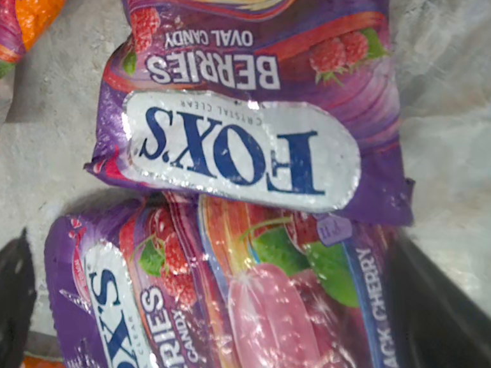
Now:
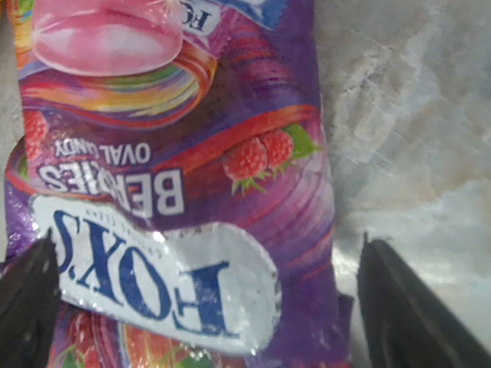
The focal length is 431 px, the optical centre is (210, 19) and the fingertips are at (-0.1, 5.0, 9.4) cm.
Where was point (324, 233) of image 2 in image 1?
[392, 121]
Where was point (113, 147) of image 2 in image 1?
[224, 31]
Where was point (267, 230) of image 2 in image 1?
[345, 114]
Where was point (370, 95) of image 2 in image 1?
[429, 15]
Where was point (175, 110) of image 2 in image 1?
[272, 8]
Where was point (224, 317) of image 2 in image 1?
[312, 176]
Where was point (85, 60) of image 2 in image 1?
out of view
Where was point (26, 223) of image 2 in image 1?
[117, 123]
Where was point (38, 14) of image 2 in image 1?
out of view
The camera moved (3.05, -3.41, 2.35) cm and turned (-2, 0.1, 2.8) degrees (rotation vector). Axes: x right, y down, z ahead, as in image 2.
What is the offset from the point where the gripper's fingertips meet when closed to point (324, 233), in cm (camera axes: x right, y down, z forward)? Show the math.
Same point in image 1: (392, 121)
Lens distortion: small
Without the rotation = (392, 121) rotated by (2, -0.1, -2.8) degrees = (394, 96)
Disparity in y = 96 − 233 = -137 px
Pixels from centre = 96 − 19 = 77 px
Depth = (focal length × move down − pixels from centre × move ahead) ÷ disparity = (431 × (-3.41) − 77 × 2.35) ÷ (-137) = (-1469.71 − 180.95) ÷ (-137) = -1650.66 ÷ (-137) = 12.0 cm
Right of the camera ≈ 3.2 cm
Down from the camera ≈ 5.6 cm
From the fingertips = (right, down, depth) − fingertips = (3.2, 5.6, 12.0) − (-0.1, 5.0, 9.4) = (3.3, 0.6, 2.6) cm
Between the fingers? no
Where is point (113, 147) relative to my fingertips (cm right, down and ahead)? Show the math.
Same point in image 1: (224, 31)
Lens distortion: small
Without the rotation = (224, 31) rotated by (2, -0.1, -2.8) degrees = (223, 15)
Disparity in y = 15 − 147 = -132 px
Pixels from centre = 15 − 19 = -4 px
Depth = (focal length × move down − pixels from centre × move ahead) ÷ disparity = (431 × (-3.41) − (-4) × 2.35) ÷ (-132) = (-1469.71 − (-9.4)) ÷ (-132) = -1460.31 ÷ (-132) = 11.1 cm
Right of the camera ≈ -2.5 cm
Down from the camera ≈ 3.1 cm
From the fingertips = (right, down, depth) − fingertips = (-2.5, 3.1, 11.1) − (-0.1, 5.0, 9.4) = (-2.4, -1.9, 1.7) cm
Between the fingers? no
